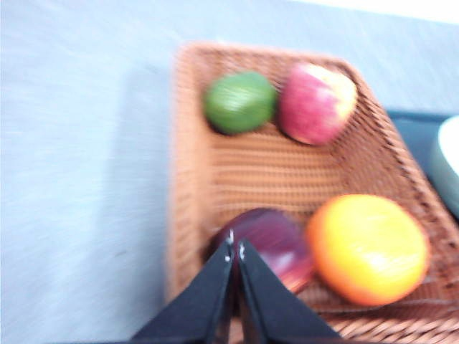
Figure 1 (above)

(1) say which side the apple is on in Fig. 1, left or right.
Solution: Right
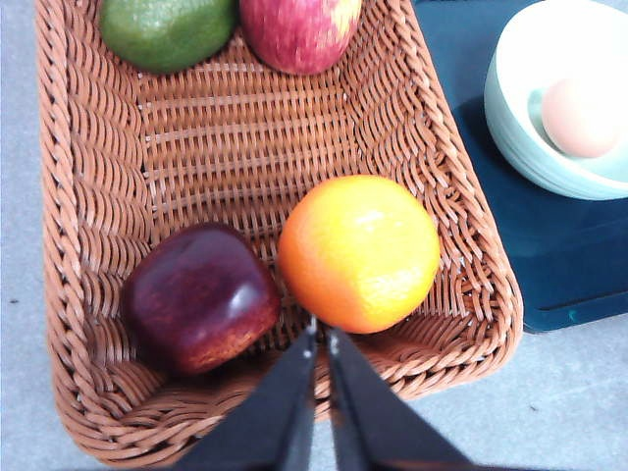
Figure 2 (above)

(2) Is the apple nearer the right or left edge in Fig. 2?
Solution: Left
